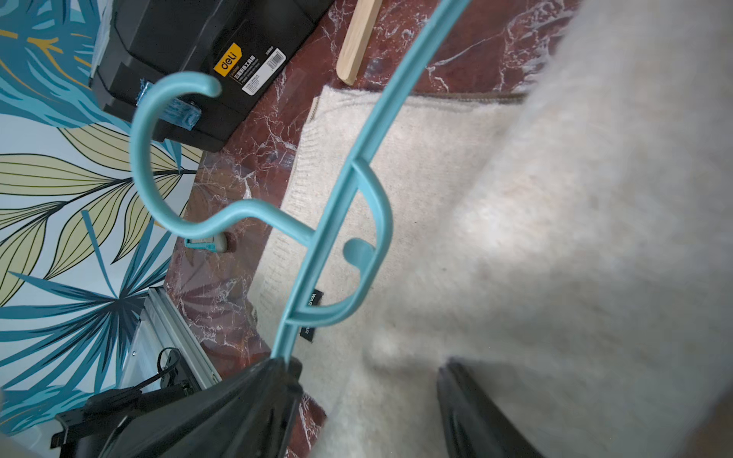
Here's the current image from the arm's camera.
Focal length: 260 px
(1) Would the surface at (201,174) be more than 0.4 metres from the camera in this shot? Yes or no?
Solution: yes
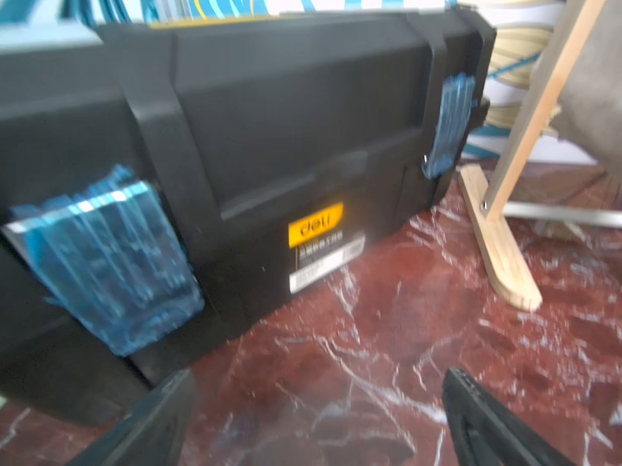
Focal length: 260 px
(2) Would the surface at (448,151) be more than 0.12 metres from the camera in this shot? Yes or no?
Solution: yes
